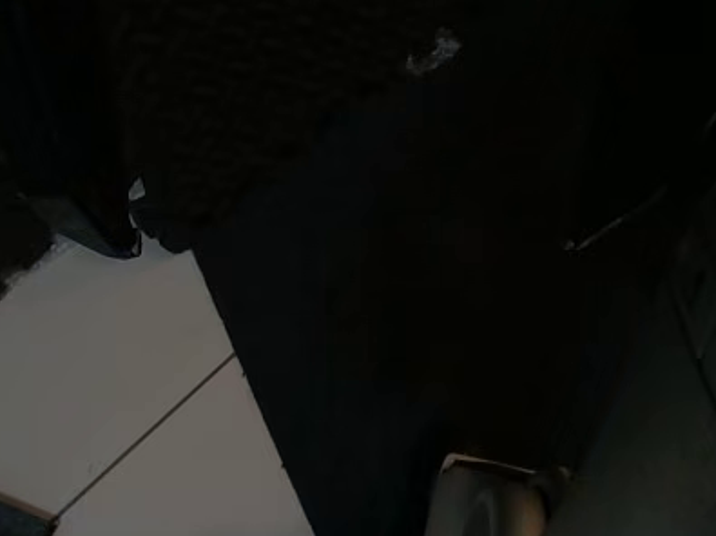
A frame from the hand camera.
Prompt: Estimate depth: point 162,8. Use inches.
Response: 18.0 inches.

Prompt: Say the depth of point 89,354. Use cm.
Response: 60.0 centimeters.

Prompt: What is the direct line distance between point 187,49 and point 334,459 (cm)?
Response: 34.3 centimeters.

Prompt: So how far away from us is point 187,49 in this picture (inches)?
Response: 19.5 inches.

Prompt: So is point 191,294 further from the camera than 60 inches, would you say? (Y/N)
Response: N.

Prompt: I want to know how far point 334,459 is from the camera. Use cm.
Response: 60.3 centimeters.

